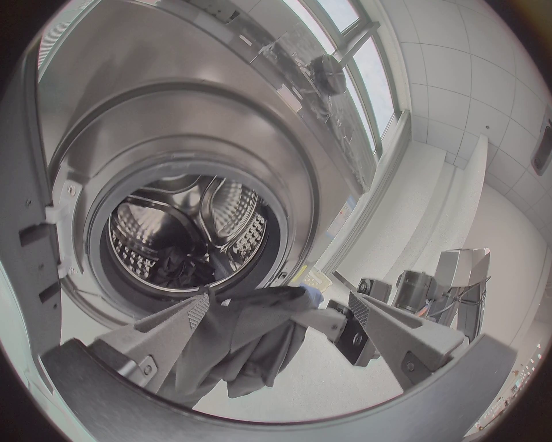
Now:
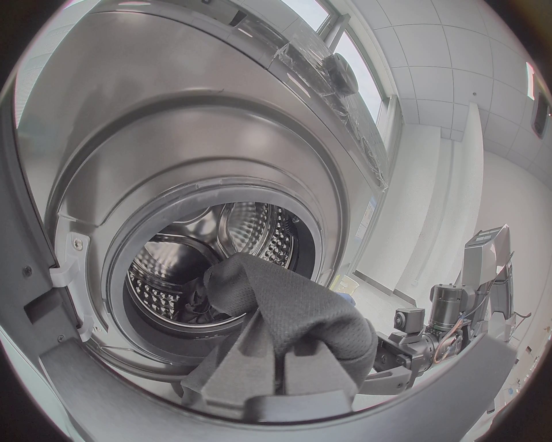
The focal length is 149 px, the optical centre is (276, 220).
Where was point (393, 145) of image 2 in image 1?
[395, 157]
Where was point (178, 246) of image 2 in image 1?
[163, 214]
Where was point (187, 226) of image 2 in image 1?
[173, 196]
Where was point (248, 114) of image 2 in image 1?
[228, 102]
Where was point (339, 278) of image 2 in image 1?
[306, 268]
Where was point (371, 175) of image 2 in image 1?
[351, 176]
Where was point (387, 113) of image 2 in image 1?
[397, 125]
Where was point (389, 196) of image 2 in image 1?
[381, 207]
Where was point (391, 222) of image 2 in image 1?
[378, 232]
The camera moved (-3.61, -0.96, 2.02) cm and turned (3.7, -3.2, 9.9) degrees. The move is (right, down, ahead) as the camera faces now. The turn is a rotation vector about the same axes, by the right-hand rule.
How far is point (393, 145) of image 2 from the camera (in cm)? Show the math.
Same point in image 1: (395, 157)
Lens distortion: too large to triangulate
Depth by eye ≈ 166.2 cm
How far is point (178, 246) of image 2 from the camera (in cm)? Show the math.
Same point in image 1: (163, 214)
Lens distortion: too large to triangulate
Depth by eye ≈ 37.9 cm
